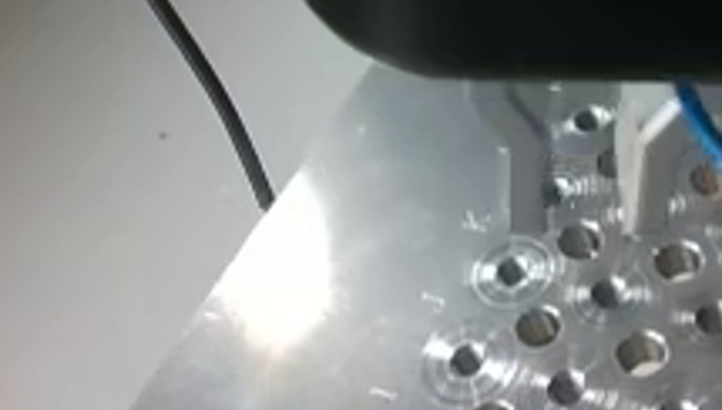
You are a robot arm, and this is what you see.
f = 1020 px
Compare the point at (535, 371) with the point at (344, 136): which one is closer to the camera?
The point at (535, 371)

From the camera's point of view, is the point at (263, 75) more than 2m away?
No

What's the range from the camera to the point at (720, 257)? Round it.
0.18m

what depth is the point at (505, 223) at
Round it.
0.20m

Please compute the straight-line distance between the point at (535, 371) and the point at (720, 257). Round it.
0.04m

Say the depth of the point at (559, 344). Round it.
0.18m

How far does the camera sit from the point at (542, 226)? Round it.
0.20m

